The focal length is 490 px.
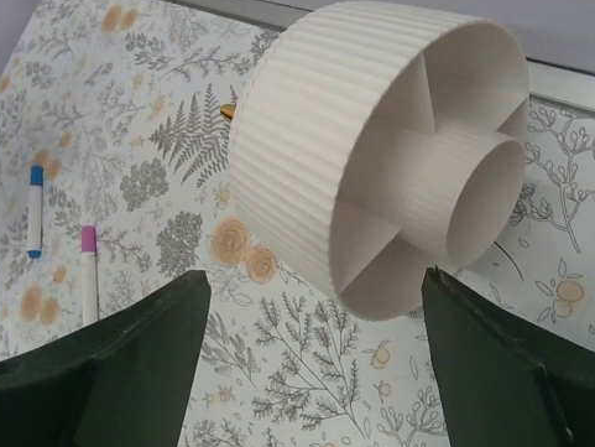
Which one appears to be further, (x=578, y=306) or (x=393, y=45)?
(x=578, y=306)

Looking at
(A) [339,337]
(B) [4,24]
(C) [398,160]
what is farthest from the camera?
(B) [4,24]

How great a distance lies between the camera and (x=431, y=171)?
0.642ft

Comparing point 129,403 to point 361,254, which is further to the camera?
point 361,254

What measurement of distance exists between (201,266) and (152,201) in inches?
3.97

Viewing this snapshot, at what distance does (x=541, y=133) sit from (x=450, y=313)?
0.210 meters

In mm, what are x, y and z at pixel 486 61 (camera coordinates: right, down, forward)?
(92, -78, 229)

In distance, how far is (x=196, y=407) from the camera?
37.7 cm

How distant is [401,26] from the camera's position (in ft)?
0.617

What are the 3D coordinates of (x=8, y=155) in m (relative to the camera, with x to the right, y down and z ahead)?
(-0.397, -0.093, 0.678)

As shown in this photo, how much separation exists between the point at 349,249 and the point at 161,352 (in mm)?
117

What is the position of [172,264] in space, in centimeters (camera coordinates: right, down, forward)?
(-10.9, 3.6, 43.3)

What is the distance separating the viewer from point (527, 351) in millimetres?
82

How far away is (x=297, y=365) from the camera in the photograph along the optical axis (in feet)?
1.101

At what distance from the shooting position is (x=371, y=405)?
0.980 feet

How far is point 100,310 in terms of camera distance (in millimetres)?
473

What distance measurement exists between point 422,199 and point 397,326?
0.127 m

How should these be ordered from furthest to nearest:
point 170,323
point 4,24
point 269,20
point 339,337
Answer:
point 4,24, point 269,20, point 339,337, point 170,323

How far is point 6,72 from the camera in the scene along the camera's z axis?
759 mm

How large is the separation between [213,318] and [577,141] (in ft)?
0.932

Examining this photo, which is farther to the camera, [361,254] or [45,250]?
[45,250]

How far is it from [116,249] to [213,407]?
0.198 metres

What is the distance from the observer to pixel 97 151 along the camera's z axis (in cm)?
55.0
